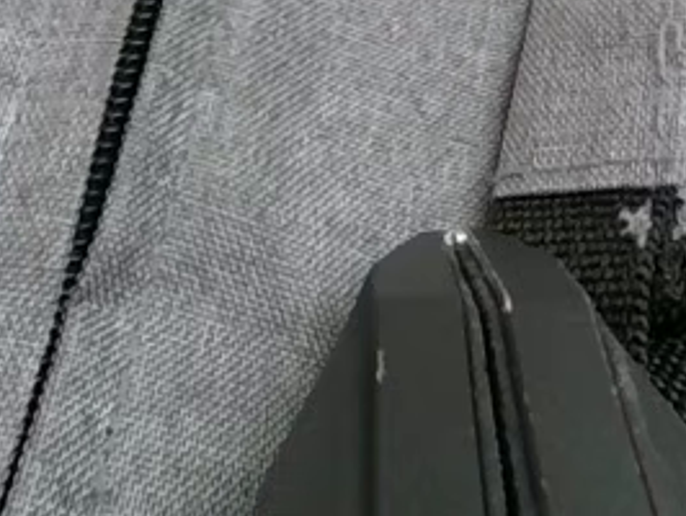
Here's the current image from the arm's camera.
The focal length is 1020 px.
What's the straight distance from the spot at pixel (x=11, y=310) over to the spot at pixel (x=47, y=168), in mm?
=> About 14 mm apart.
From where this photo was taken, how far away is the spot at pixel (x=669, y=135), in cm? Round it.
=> 10 cm from the camera.
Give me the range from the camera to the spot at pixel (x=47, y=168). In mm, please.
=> It's 94 mm away.
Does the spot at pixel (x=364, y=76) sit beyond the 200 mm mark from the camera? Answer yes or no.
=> no
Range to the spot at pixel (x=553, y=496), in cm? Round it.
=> I'd estimate 6 cm.
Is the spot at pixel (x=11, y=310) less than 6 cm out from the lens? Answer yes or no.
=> no
